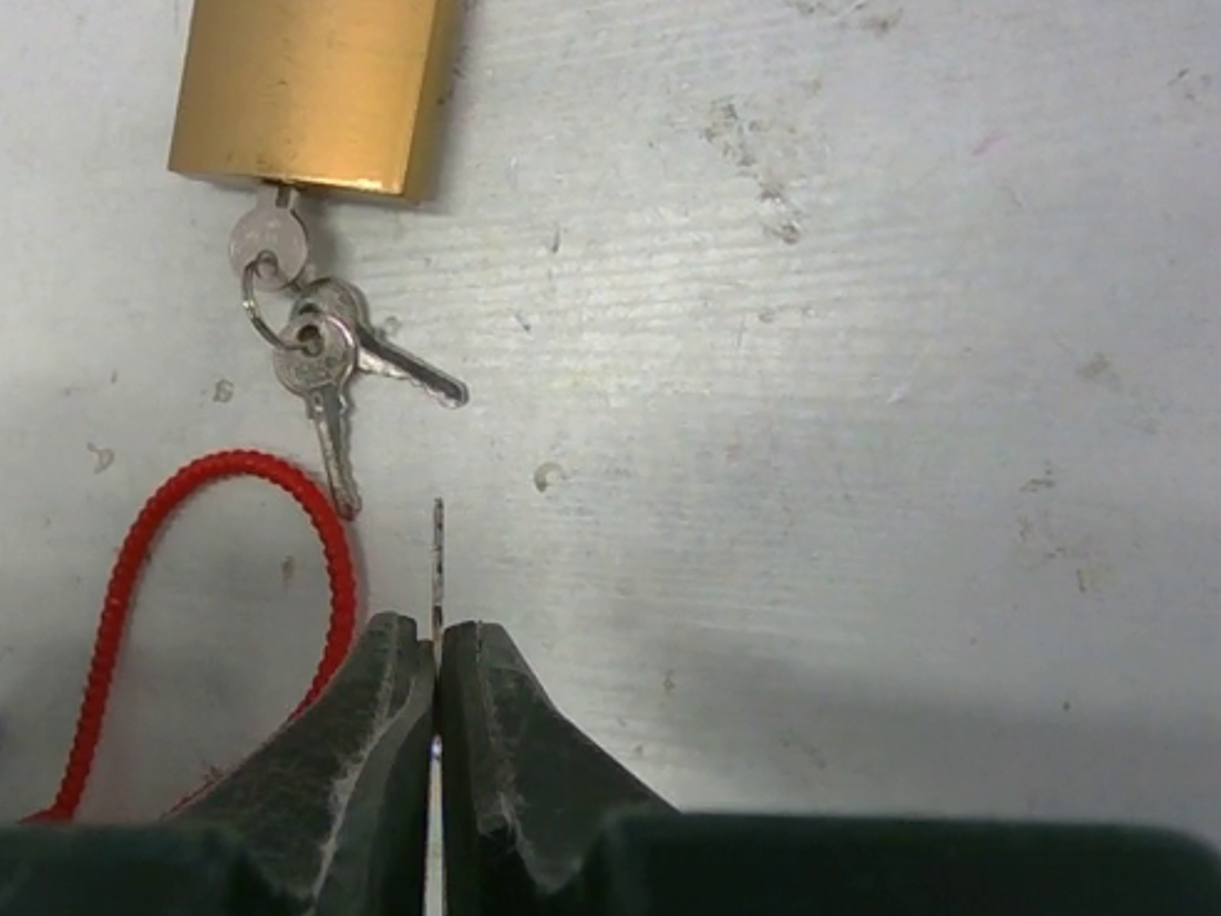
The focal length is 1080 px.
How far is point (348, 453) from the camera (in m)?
0.229
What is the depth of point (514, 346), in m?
0.214
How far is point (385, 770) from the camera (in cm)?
9.1
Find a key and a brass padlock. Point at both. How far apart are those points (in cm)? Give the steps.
Key: pixel (336, 296), depth ≈ 22.6 cm
Brass padlock: pixel (321, 35), depth ≈ 21.0 cm
Difference in the image plane ≈ 4.8 cm
Depth difference = 22.6 - 21.0 = 1.6 cm
Distance = sqrt(difference in the image plane^2 + depth difference^2) = sqrt(4.8^2 + 1.6^2) = 5.1 cm
